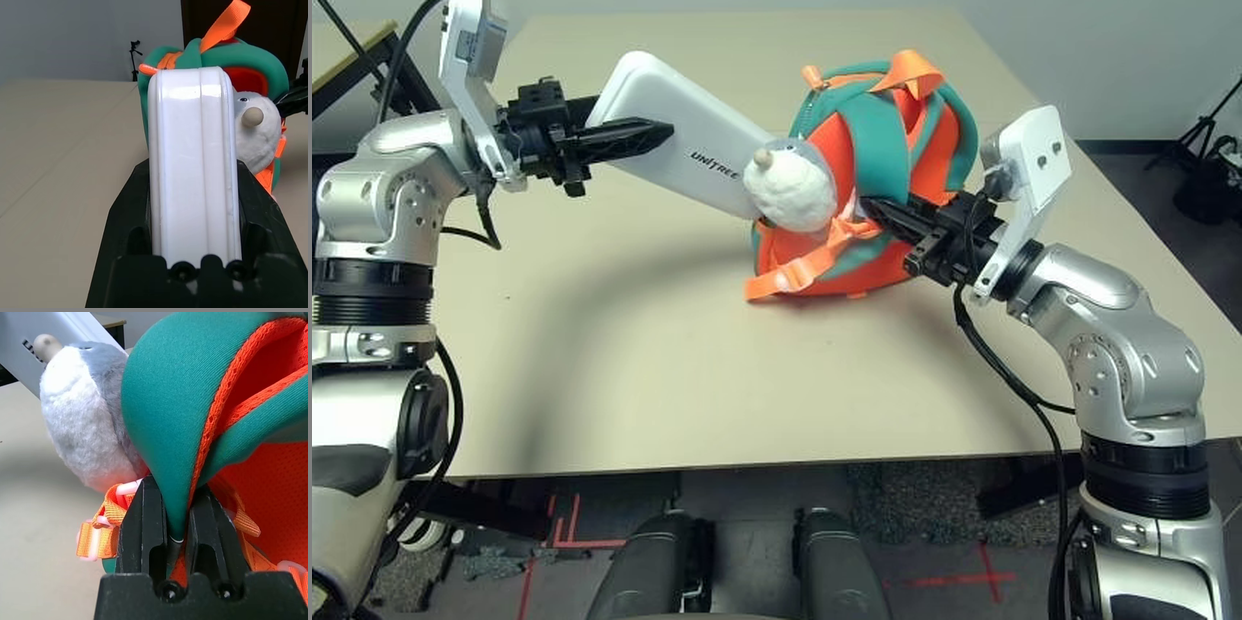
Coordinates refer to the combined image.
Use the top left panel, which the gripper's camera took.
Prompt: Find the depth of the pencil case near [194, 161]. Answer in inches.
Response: Its depth is about 3.2 in.

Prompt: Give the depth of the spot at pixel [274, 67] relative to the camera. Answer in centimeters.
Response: It's roughly 24.3 cm from the lens.

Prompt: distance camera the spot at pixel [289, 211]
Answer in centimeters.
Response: Looks like 37.7 cm.

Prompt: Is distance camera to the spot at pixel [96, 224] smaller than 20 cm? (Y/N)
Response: N.

